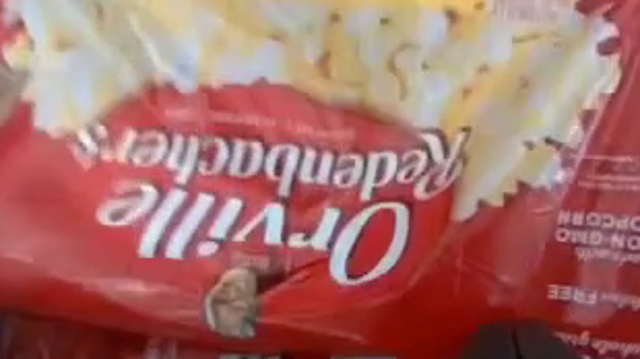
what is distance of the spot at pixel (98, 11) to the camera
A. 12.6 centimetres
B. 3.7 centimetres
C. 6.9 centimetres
A. 12.6 centimetres
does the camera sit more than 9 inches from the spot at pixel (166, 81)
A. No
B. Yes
A. No
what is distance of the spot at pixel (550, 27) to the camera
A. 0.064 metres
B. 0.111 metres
B. 0.111 metres
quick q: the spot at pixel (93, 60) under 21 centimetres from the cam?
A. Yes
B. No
A. Yes
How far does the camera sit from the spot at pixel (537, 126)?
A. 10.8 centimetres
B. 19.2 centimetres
A. 10.8 centimetres
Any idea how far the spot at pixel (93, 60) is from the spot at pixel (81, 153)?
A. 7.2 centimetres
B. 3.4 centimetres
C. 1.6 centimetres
C. 1.6 centimetres
